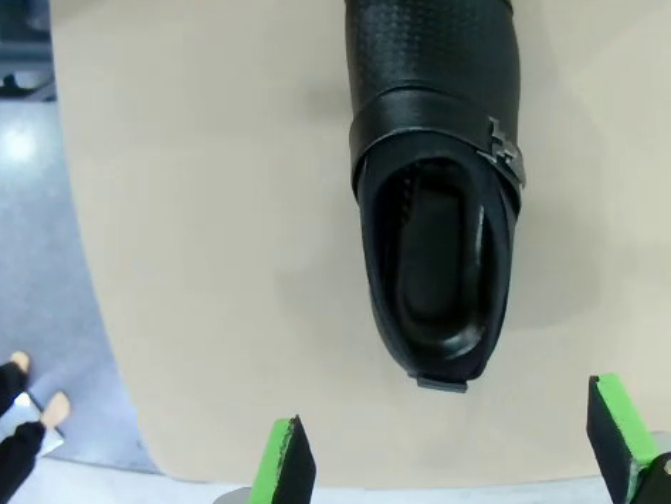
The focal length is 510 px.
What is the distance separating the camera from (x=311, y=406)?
36.1 cm

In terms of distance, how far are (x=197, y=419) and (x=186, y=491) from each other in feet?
4.992

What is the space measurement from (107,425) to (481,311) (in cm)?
175.2

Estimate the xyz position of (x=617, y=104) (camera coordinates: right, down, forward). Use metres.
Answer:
(0.167, -0.091, 0.268)

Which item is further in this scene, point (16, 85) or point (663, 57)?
point (16, 85)

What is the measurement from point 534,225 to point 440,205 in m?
0.073

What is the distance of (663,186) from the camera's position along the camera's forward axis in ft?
0.912

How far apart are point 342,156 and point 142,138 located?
13.3 centimetres

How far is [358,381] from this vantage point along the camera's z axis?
1.144 feet

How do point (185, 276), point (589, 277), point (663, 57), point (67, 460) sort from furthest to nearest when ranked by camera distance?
point (67, 460)
point (185, 276)
point (589, 277)
point (663, 57)

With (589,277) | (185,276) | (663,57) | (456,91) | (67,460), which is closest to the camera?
(456,91)

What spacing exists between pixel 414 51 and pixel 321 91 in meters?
0.084

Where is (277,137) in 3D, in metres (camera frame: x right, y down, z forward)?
(-0.035, -0.069, 0.305)

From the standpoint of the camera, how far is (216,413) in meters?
0.377

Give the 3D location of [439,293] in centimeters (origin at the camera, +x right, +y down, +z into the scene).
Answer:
(5.7, 2.3, 28.1)

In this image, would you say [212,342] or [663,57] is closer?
[663,57]

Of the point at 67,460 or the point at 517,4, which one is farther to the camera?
the point at 67,460

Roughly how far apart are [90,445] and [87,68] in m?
1.802

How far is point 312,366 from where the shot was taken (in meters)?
0.350

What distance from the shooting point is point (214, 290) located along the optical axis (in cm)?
34.3

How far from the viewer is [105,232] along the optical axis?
1.125ft

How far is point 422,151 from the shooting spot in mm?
201

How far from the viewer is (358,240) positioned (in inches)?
12.51
